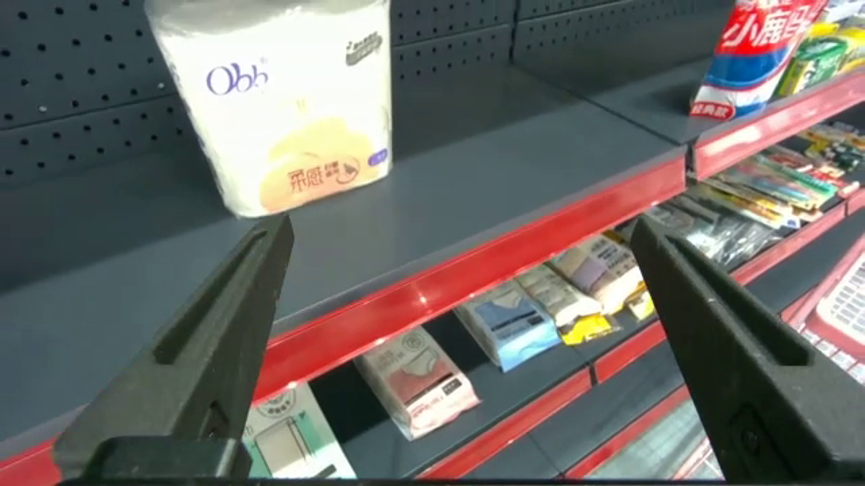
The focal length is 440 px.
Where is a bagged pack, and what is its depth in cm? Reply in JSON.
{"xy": [277, 61], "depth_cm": 31.9}
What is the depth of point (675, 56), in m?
0.676
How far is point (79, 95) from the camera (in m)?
0.438
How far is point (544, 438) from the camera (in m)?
1.060
